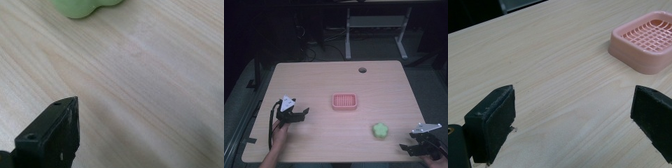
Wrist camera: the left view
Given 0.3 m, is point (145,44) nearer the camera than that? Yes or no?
yes
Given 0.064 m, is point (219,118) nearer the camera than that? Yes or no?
no
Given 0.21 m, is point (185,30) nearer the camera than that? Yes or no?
yes
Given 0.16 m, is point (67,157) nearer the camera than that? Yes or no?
yes
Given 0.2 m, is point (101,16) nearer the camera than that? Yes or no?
yes
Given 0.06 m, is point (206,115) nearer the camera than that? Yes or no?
no
